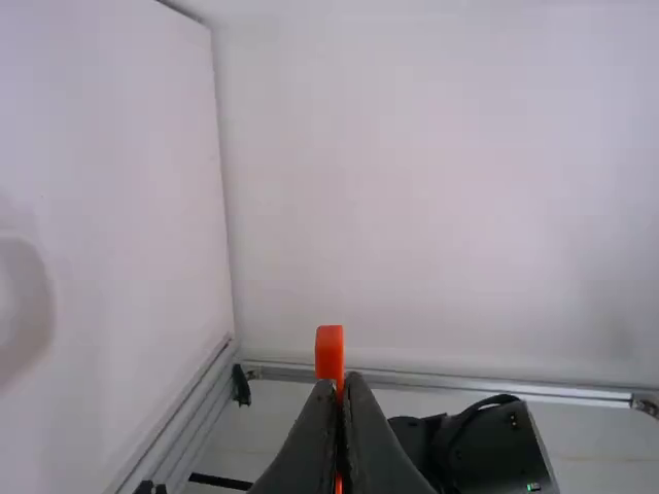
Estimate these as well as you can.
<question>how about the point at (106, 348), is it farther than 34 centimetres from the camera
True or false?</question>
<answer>True.</answer>
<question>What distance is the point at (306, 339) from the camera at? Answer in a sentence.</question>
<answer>Looking through the camera, the point at (306, 339) is about 100.0 centimetres away.</answer>
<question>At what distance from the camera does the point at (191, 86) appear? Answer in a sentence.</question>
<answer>The camera's distance to the point at (191, 86) comes out to 74.5 centimetres.</answer>
